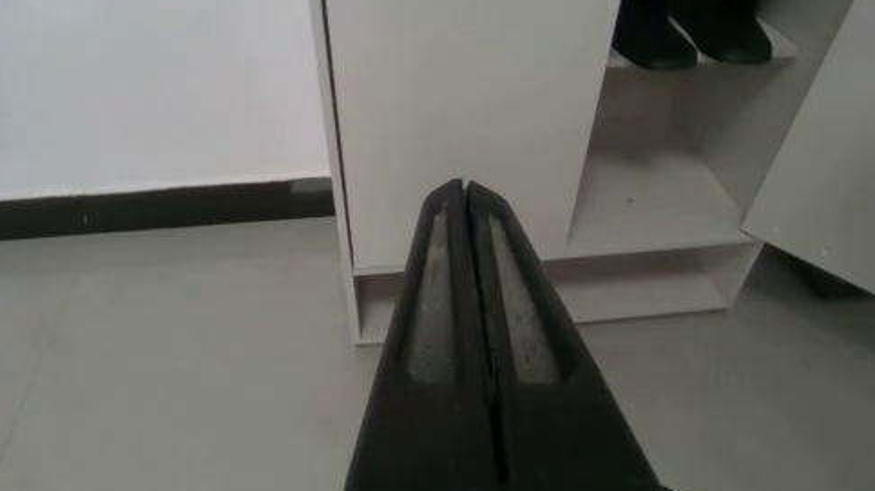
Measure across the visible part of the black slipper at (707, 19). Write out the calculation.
True size ≈ 8.3 cm
Opposite edges: (680, 25), (756, 10)
Size in pixels = sqrt((756 - 680)^2 + (25 - 10)^2) = 77 px
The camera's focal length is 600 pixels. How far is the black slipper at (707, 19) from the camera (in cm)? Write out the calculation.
Distance = focal length * true size / size in pixels = 600 * 8.3 / 77 = 64.7 cm
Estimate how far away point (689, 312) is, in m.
0.768
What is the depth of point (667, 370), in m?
0.708
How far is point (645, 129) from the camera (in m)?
0.831
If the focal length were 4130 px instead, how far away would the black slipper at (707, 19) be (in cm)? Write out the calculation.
Distance = focal length * true size / size in pixels = 4130 * 8.3 / 77 = 445.2 cm
